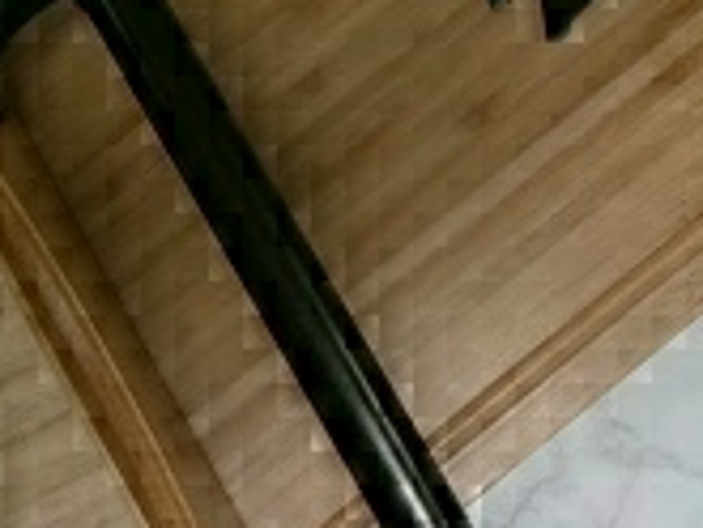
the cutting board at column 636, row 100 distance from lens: 17.3 in
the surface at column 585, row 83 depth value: 17.3 in
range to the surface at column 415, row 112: 17.2 in
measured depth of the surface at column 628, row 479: 17.3 in
